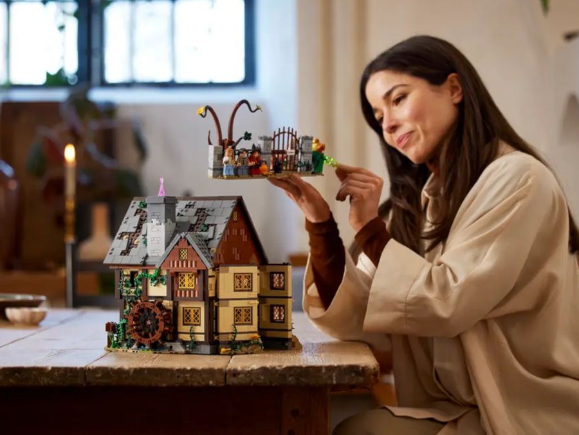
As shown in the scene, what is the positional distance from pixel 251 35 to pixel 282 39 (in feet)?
2.50

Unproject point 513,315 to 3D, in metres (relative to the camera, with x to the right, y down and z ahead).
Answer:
(0.54, 0.24, 2.24)

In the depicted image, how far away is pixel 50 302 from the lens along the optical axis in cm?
558

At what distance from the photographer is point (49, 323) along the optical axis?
265 cm

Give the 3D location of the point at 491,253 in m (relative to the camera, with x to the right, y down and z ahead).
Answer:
(0.46, 0.08, 2.09)

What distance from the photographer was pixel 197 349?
6.13 ft

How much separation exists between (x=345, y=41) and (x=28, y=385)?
13.0ft

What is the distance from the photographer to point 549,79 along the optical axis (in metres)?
5.23

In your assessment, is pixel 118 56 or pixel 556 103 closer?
pixel 556 103

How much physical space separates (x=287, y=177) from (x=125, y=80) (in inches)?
186

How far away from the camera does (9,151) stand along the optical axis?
5.95 meters

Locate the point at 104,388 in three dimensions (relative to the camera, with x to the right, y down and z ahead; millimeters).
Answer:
(-366, 338, 1820)

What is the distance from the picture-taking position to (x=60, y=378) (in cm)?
172

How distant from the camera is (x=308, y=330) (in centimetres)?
248

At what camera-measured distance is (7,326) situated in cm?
253

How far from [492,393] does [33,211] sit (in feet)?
14.5

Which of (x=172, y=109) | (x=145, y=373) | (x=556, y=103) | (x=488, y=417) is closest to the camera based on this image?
(x=145, y=373)

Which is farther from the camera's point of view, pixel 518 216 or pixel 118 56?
pixel 118 56

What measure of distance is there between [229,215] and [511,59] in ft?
12.3

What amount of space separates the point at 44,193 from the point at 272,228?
1484mm

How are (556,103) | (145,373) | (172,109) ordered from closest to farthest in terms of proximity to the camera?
(145,373) → (556,103) → (172,109)

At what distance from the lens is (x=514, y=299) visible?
2.17 meters
